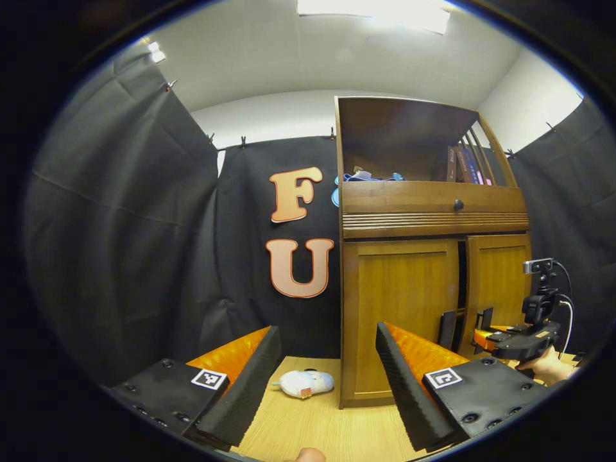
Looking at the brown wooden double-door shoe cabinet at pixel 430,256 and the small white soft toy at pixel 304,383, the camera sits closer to the brown wooden double-door shoe cabinet.
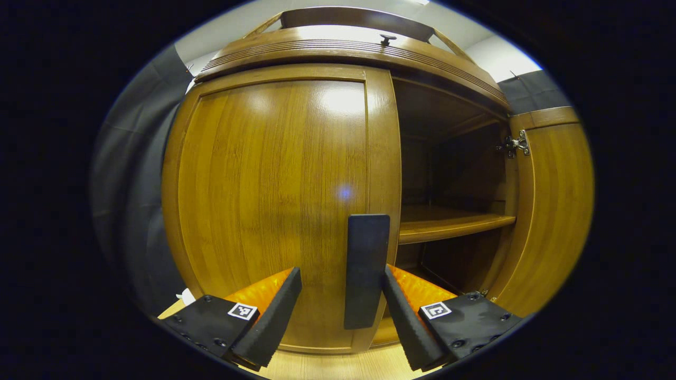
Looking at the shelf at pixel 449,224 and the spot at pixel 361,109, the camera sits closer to the spot at pixel 361,109.
